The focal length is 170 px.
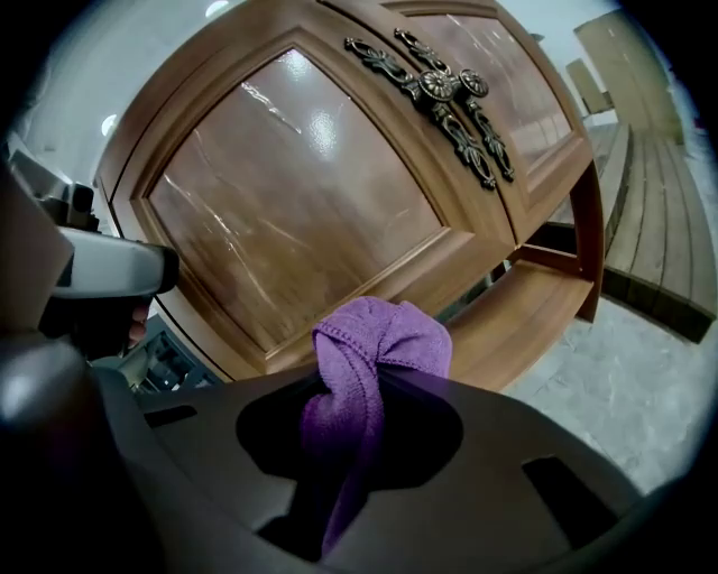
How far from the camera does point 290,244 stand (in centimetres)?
10.4

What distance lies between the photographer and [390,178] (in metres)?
0.095

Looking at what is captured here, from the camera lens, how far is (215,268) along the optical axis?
10.4 cm

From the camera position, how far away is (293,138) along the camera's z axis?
83mm

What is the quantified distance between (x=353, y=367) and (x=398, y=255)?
0.245ft

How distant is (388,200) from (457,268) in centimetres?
6.6

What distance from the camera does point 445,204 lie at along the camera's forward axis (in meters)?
0.098

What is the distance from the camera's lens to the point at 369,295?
11.4 cm

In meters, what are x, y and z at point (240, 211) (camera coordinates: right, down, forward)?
(-0.076, -0.046, 0.095)

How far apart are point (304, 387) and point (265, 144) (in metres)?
0.141

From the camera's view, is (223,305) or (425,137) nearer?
(425,137)

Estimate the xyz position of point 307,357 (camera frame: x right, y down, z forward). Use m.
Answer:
(-0.037, 0.058, 0.121)

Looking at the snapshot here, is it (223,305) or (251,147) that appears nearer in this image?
(251,147)

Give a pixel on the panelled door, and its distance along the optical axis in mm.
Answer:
(292,191), 94 mm

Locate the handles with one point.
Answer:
(434, 84)

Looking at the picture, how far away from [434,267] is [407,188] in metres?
0.055

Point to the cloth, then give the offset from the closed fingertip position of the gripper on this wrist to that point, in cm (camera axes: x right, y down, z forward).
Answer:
(379, 336), offset (2.1, -2.1, -1.2)

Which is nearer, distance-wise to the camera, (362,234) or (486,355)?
(362,234)

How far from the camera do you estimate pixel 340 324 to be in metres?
0.090

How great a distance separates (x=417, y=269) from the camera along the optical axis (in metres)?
0.109
